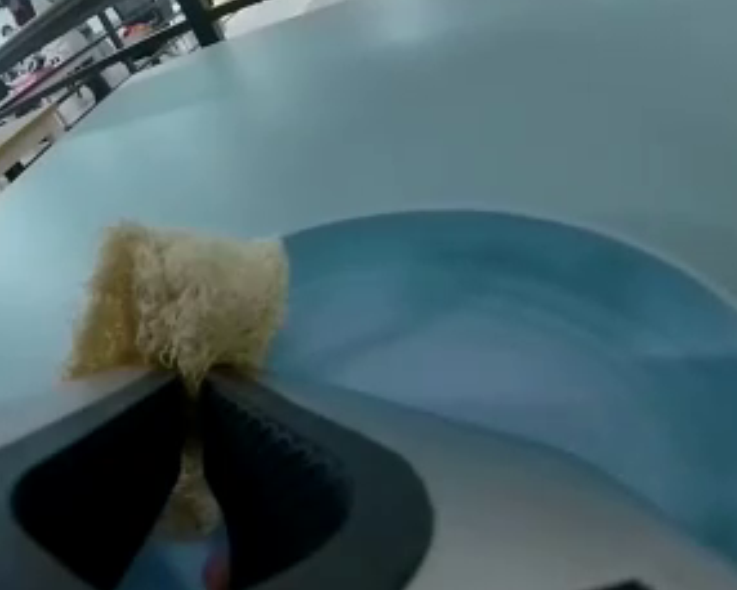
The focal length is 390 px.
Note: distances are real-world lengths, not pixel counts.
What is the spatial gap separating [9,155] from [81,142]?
2.095ft

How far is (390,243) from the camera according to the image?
0.525 ft

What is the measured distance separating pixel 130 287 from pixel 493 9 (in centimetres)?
42.4

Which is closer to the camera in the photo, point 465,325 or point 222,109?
point 465,325

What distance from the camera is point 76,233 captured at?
262 millimetres

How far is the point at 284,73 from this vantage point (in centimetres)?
37.3

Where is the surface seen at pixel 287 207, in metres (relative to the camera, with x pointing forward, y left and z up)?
(0.231, 0.047, 0.052)

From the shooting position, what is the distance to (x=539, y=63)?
26.6 centimetres

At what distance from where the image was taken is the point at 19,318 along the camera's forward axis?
0.676 feet

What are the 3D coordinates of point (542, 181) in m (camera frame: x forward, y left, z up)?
(0.201, -0.090, 0.051)

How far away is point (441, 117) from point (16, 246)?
39.6cm

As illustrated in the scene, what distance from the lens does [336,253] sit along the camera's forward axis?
0.160 meters

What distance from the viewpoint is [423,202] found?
0.210 meters

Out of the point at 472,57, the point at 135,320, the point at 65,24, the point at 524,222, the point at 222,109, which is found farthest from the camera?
the point at 65,24

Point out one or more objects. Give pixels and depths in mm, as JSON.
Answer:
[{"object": "sponge", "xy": [179, 292], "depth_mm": 103}]

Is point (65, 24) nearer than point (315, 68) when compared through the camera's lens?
No

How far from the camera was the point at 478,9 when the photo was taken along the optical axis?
35.5 cm

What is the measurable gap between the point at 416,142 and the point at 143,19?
3702 millimetres
